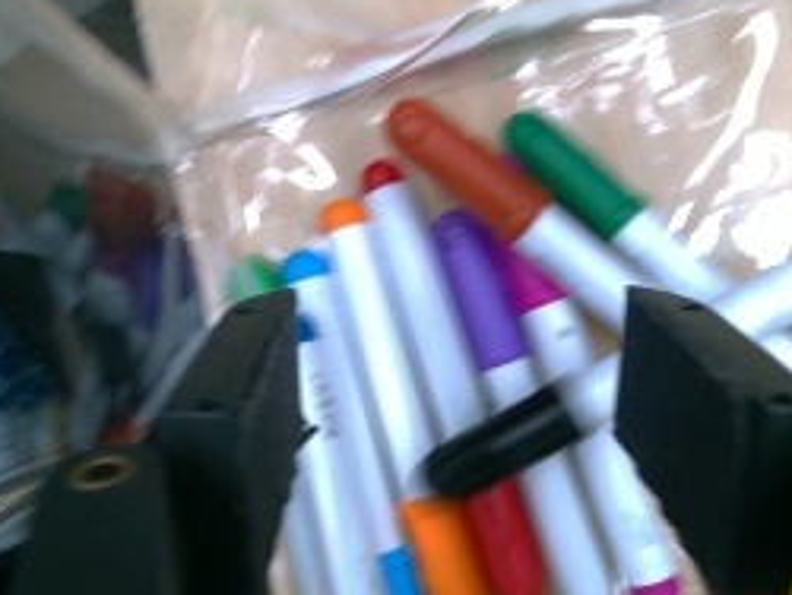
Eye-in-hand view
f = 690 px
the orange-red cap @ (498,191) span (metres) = 0.05
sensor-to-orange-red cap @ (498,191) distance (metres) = 0.18
